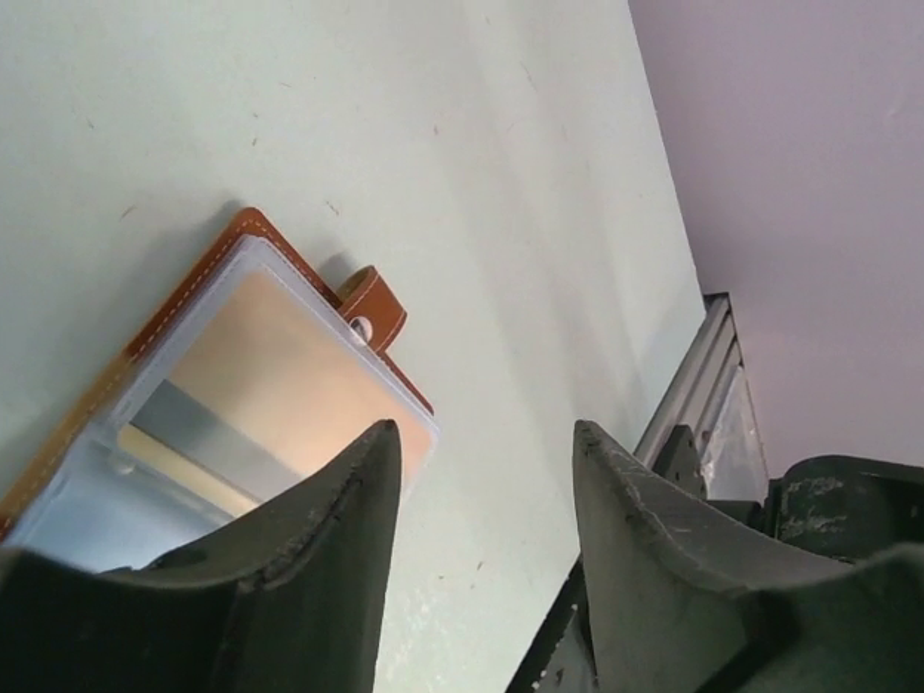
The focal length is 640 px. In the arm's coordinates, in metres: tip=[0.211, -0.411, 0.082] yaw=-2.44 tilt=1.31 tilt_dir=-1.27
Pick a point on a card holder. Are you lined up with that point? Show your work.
Card holder: at (255, 376)
Spot straight below the gripper: (312, 446)
Gap right in the picture ≈ -0.021 m
Gap up in the picture ≈ 0.017 m
Picture right, in the arm's axes = (cos(yaw), sin(yaw)) = (cos(-2.44), sin(-2.44)) = (-0.764, -0.645)
Picture up, in the arm's axes = (-sin(yaw), cos(yaw)) = (0.645, -0.764)
Move = gap right × picture right + gap up × picture up = -0.021 × (-0.764, -0.645) + 0.017 × (0.645, -0.764) = (0.027, 0.001) m
Target = tip + move = (0.211, -0.411) + (0.027, 0.001) = (0.238, -0.410) m
Distance to move = √(0.027² + 0.001²) = 0.027 m
Lined up (within 0.02 m)? 0.027 ≥ 0.02, so no
